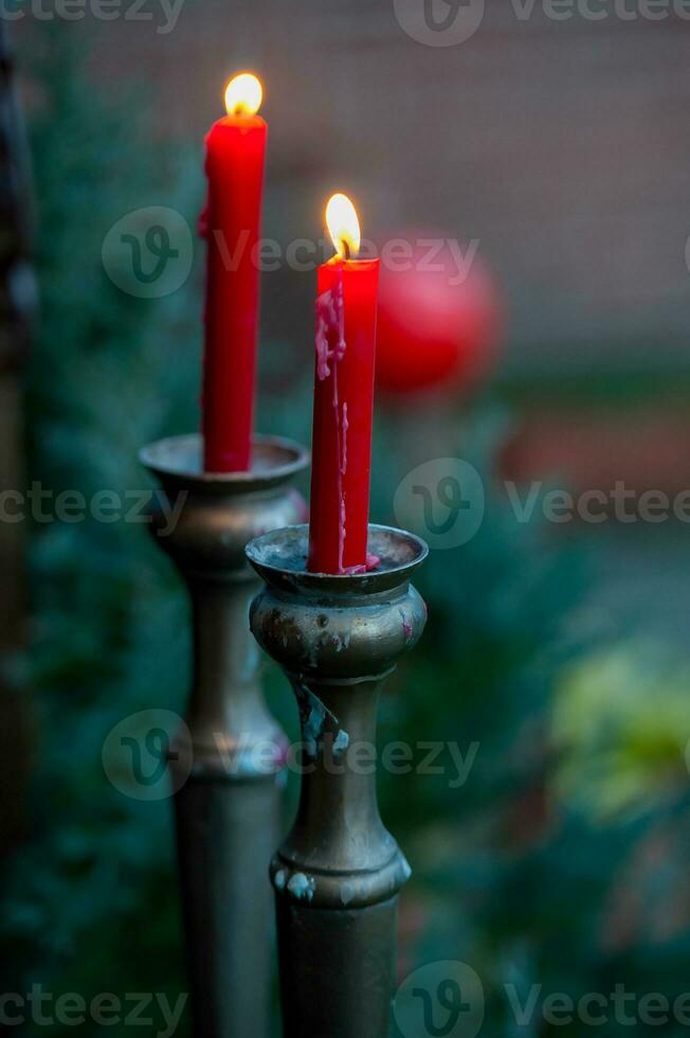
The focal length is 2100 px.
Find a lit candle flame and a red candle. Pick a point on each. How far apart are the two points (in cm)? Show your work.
Lit candle flame: at (343, 226), depth ≈ 64.7 cm
Red candle: at (233, 276), depth ≈ 71.0 cm
Gap in the image plane ≈ 3.8 cm
Depth gap = 71.0 - 64.7 = 6.3 cm
Total distance = √(gap in the image plane² + depth gap²) = √(3.8² + 6.3²) = 7.4 cm
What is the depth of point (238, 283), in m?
0.711
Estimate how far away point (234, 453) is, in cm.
71.2
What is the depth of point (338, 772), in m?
0.636
